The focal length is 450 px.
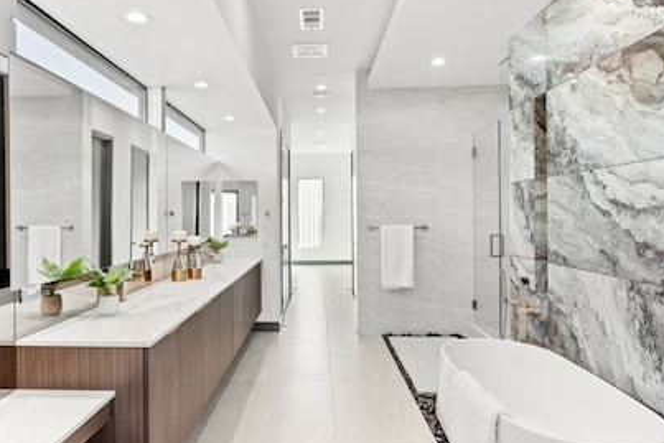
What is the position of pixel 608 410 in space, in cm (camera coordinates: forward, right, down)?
(228, 130, 90)

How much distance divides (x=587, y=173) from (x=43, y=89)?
8.91 feet

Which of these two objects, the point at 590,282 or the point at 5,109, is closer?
the point at 5,109

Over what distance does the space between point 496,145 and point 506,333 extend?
1.78 m

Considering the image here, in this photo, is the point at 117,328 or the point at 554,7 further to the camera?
the point at 554,7

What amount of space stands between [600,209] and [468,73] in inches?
95.5

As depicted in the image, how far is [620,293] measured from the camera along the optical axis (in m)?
2.30

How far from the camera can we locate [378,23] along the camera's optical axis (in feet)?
12.3

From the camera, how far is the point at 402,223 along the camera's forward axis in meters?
4.90

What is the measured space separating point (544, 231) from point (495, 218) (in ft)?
5.14

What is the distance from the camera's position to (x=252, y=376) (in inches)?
137

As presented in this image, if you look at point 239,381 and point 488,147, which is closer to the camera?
point 239,381

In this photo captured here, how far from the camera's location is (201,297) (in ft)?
8.23

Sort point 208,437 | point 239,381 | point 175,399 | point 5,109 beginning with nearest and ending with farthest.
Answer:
point 5,109 → point 175,399 → point 208,437 → point 239,381

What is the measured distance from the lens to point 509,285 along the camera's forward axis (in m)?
3.49

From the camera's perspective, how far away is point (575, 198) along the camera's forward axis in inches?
103

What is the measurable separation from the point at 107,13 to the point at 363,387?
9.46ft

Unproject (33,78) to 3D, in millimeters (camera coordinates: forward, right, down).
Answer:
(1808, -1289, -618)

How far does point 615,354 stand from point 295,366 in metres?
2.29

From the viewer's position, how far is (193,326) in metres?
2.24

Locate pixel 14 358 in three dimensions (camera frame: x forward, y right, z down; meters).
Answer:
(1.61, -1.23, 0.53)

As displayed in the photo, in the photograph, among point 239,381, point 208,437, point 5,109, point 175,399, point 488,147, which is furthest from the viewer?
point 488,147

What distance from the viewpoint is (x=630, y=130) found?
7.29ft
